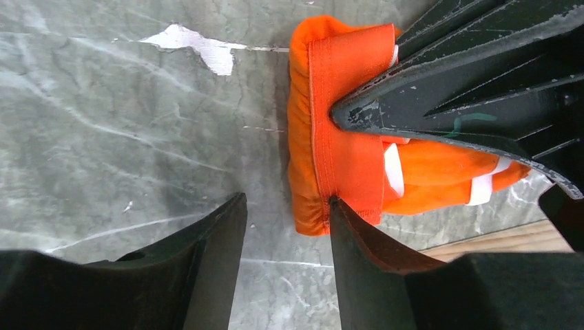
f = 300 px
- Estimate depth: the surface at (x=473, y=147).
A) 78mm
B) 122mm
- B
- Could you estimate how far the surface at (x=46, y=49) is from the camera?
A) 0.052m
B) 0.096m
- B
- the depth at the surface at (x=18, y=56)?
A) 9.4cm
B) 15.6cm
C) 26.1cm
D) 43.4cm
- A
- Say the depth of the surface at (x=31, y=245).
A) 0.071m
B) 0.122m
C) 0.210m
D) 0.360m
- B
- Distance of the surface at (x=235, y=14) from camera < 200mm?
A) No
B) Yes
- B
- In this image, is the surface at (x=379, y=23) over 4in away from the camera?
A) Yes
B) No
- A
